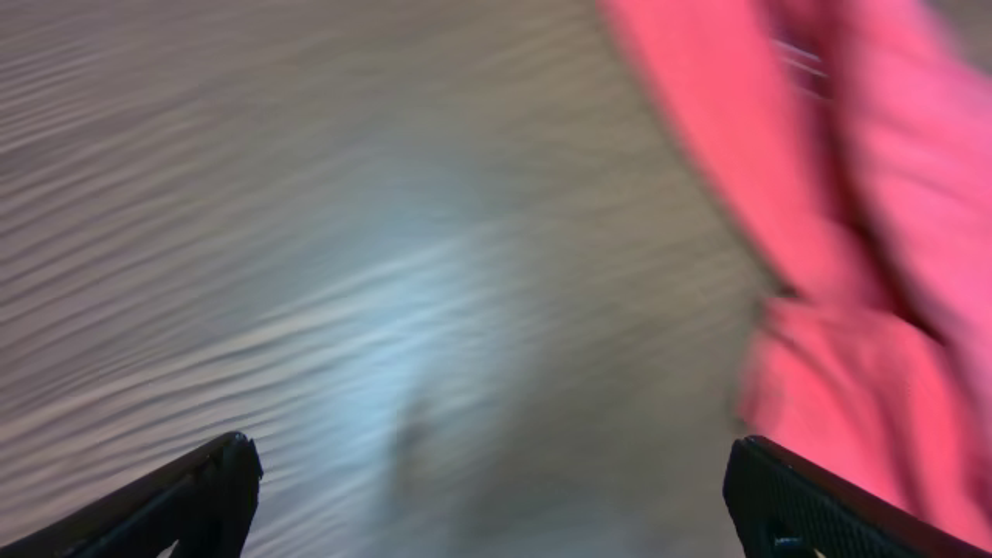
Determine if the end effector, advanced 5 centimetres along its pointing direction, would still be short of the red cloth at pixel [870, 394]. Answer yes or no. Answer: yes
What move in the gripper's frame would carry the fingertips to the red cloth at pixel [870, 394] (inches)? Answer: Move the gripper 6.7 inches right, 2.8 inches down and 4.4 inches forward.
